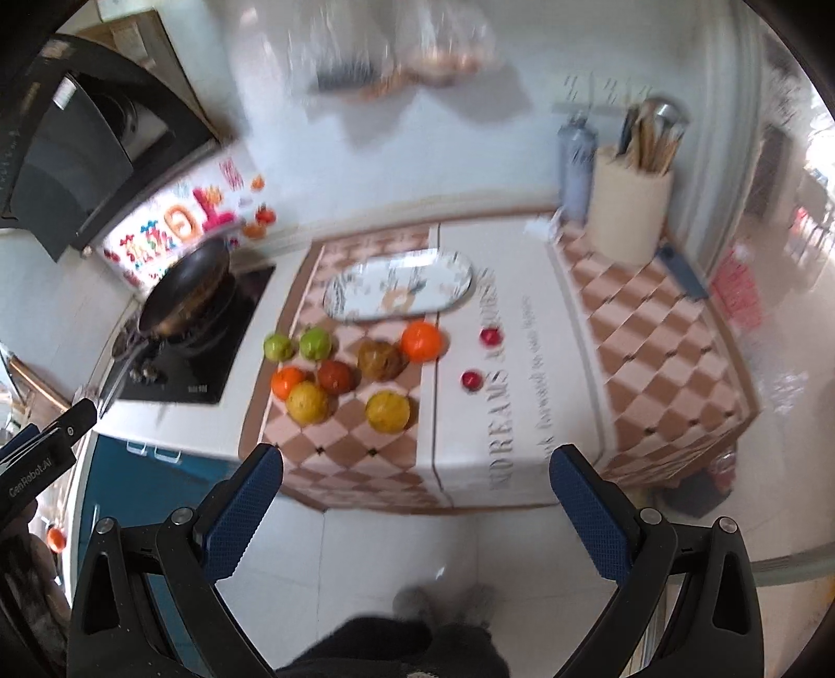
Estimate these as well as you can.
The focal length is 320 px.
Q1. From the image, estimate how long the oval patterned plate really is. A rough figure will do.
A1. Approximately 289 millimetres

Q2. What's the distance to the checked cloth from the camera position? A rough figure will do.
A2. Approximately 389 millimetres

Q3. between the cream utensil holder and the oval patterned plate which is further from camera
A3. The oval patterned plate

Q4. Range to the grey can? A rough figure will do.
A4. Approximately 485 millimetres

